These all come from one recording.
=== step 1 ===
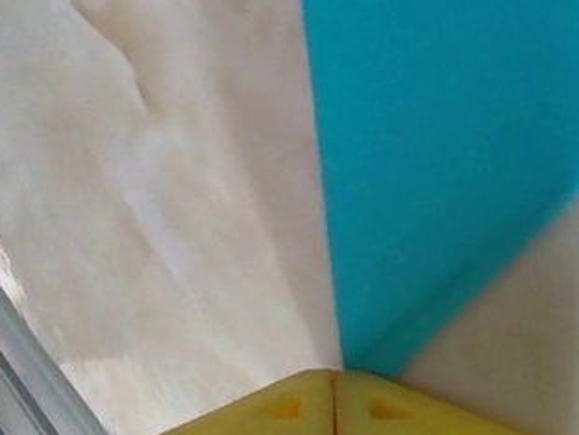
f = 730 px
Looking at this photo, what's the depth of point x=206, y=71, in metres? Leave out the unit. 0.099
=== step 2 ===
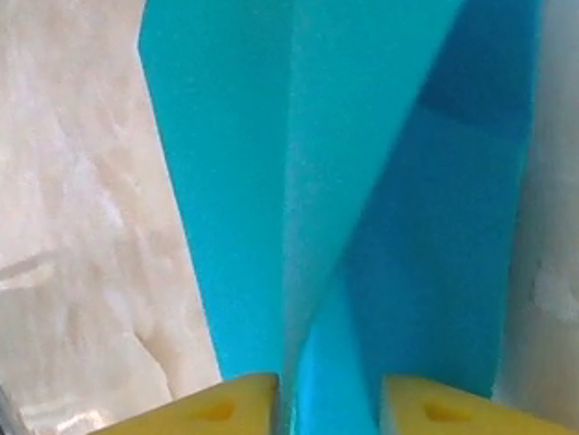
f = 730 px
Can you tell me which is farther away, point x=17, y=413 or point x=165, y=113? point x=17, y=413
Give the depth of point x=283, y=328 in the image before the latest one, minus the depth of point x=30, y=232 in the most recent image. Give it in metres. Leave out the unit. -0.160
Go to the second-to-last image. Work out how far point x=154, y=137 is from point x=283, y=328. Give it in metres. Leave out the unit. 0.035
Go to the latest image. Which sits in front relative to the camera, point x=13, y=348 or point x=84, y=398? point x=84, y=398
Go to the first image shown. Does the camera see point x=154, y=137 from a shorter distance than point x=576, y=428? No
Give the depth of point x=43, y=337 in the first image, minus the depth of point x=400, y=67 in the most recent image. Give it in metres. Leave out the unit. 0.081
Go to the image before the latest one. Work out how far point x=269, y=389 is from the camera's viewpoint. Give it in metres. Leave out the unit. 0.087
